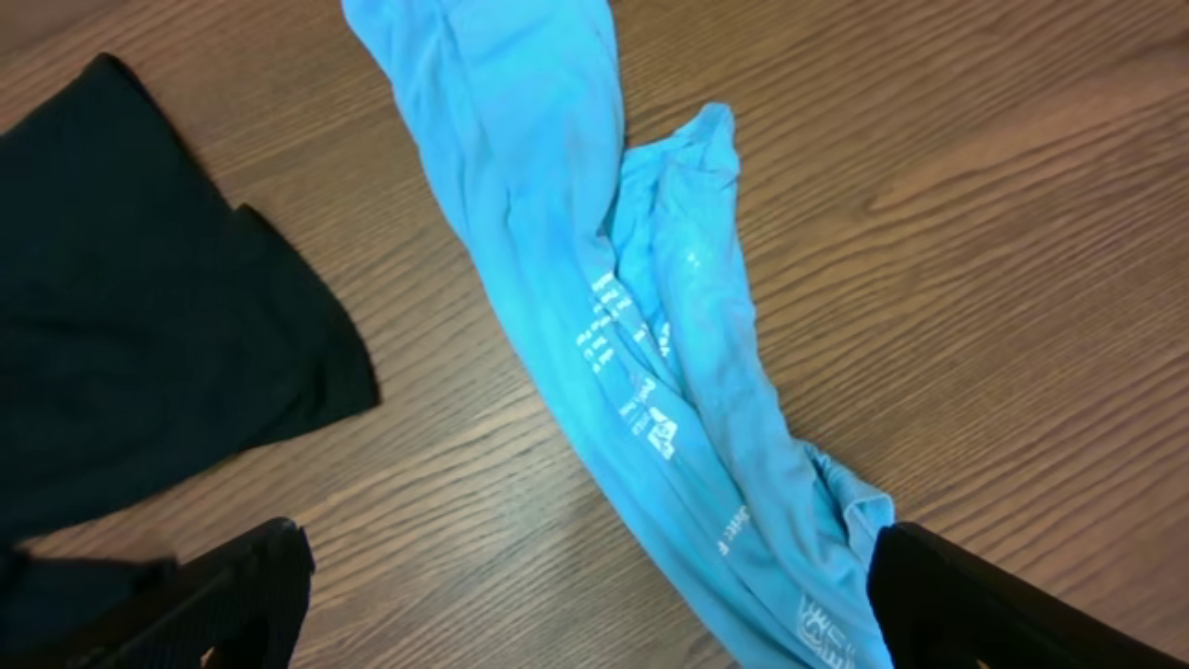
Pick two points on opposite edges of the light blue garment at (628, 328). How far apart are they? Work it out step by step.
Physical size ≈ 13.7 cm
Edge pixels: (531, 377), (746, 270)
Size in pixels = sqrt((746 - 531)^2 + (377 - 270)^2) = 240 px
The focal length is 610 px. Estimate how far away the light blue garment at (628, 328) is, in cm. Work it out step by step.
Depth = focal length * physical size / size in pixels = 610 * 13.7 / 240 = 34.8 cm
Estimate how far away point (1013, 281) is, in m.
0.353
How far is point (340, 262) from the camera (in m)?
0.372
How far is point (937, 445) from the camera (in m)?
0.338
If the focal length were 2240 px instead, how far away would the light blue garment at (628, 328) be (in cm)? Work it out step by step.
Depth = focal length * physical size / size in pixels = 2240 * 13.7 / 240 = 127.9 cm
